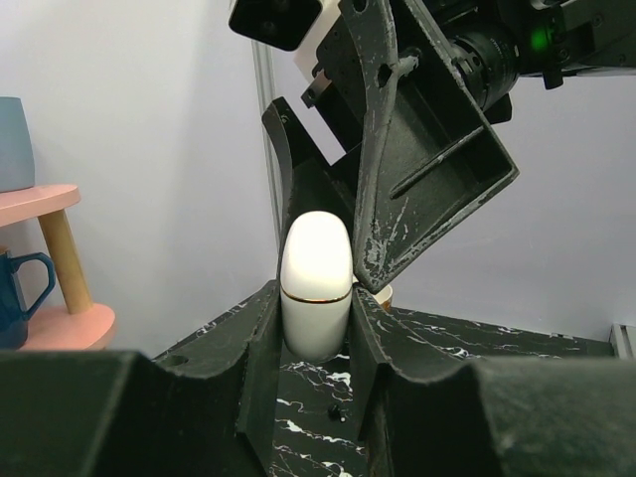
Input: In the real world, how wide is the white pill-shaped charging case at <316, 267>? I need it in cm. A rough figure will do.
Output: Close to 2 centimetres.
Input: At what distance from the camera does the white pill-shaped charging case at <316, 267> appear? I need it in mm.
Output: I'd say 112 millimetres.
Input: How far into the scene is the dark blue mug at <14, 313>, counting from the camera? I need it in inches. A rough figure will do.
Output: Approximately 16 inches.
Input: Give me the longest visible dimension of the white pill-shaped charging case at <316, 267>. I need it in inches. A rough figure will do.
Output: It measures roughly 2 inches.
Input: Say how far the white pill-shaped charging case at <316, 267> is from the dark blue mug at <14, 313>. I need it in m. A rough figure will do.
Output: The distance is about 0.46 metres.
